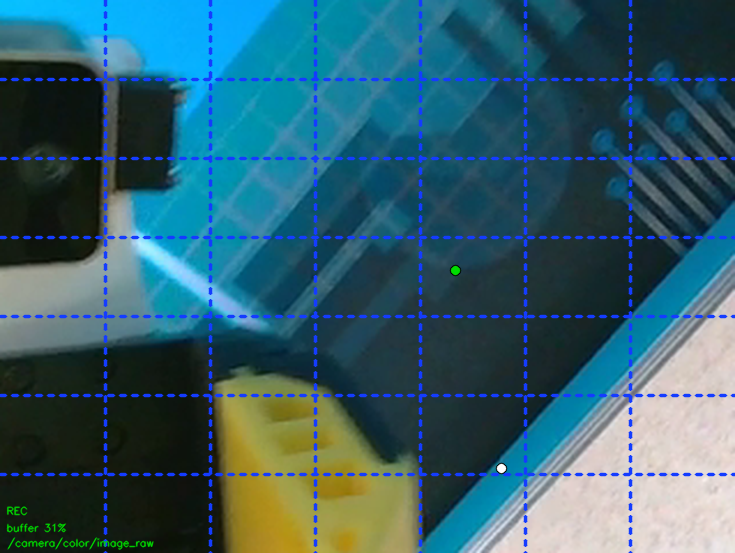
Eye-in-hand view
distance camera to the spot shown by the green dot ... 780 mm.
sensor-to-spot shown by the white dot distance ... 830 mm.
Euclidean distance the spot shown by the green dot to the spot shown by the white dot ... 196 mm.
